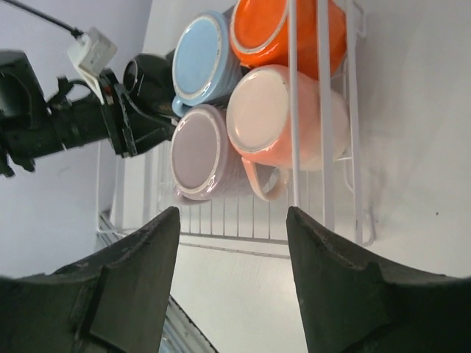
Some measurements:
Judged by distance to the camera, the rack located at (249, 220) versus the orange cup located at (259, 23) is farther.
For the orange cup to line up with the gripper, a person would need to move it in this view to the left.
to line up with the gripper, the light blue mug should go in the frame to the right.
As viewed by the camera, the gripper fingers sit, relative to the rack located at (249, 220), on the left.
